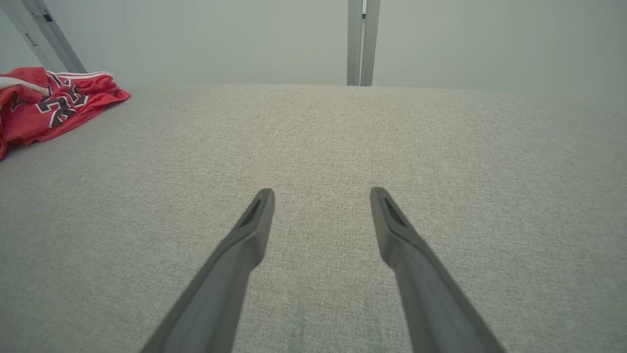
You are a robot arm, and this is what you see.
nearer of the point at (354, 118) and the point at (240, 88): point at (354, 118)
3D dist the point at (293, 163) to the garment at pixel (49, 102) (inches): 16
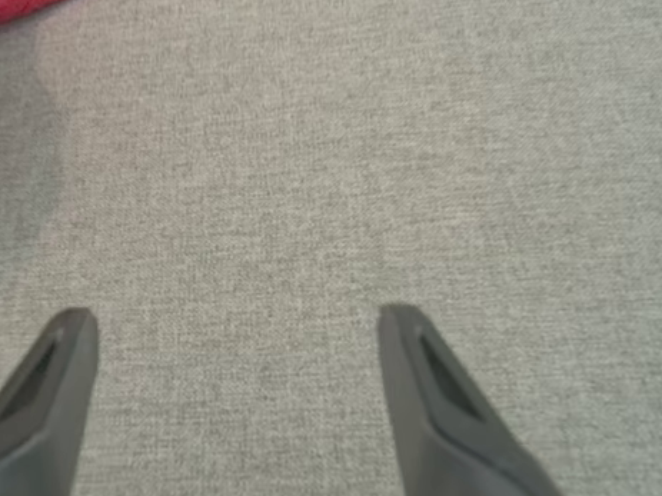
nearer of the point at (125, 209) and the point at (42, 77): point at (125, 209)
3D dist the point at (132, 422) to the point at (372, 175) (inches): 3
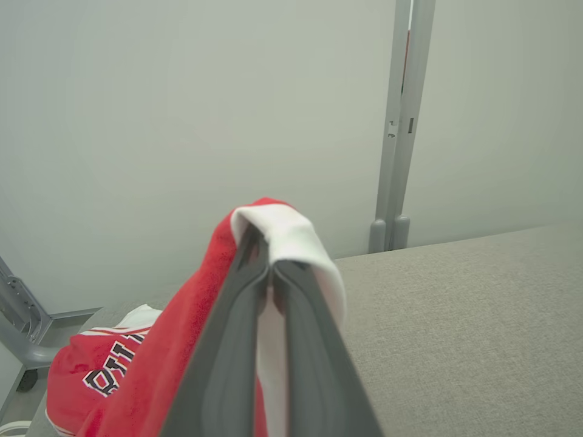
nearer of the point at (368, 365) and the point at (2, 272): point at (368, 365)
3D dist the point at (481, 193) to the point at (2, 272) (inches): 48
